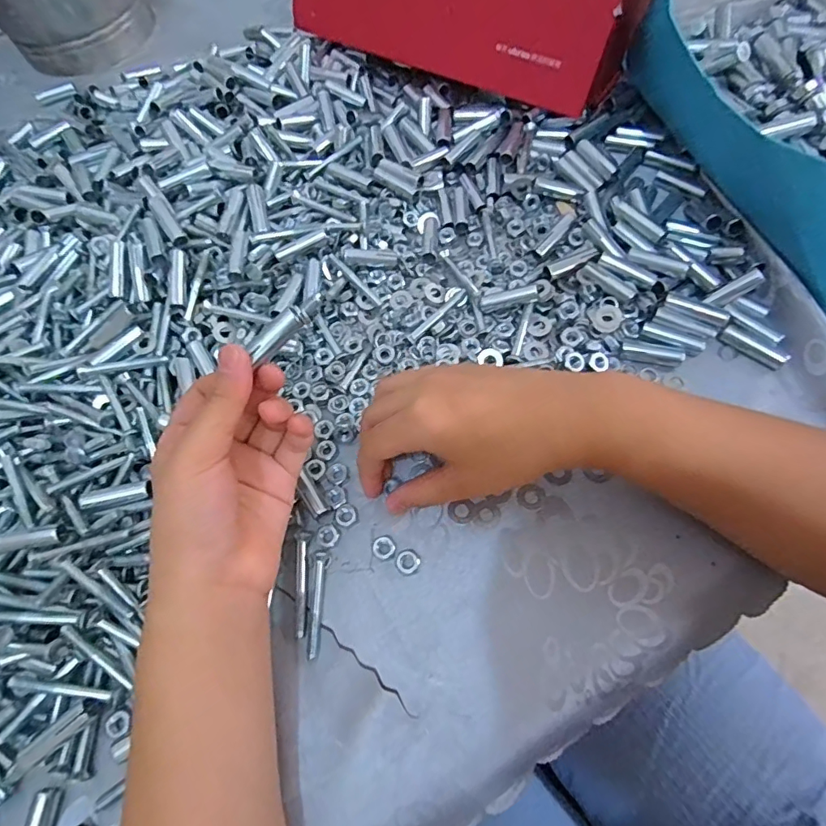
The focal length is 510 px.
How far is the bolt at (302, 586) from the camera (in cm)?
28.9
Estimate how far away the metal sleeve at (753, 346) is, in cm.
32.2
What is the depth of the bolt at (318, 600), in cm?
28.3
